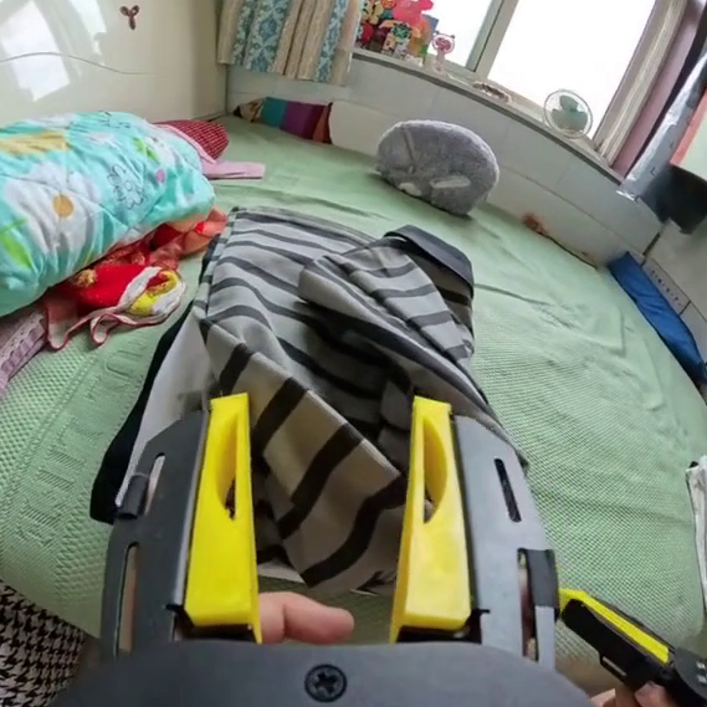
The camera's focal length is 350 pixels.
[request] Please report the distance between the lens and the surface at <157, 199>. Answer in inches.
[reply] 16.1in
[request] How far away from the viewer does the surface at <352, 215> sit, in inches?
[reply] 31.1in
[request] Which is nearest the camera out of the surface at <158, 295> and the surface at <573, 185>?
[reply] the surface at <158, 295>
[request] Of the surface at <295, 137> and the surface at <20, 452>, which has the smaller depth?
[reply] the surface at <20, 452>
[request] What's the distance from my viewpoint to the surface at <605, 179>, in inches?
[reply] 49.3in
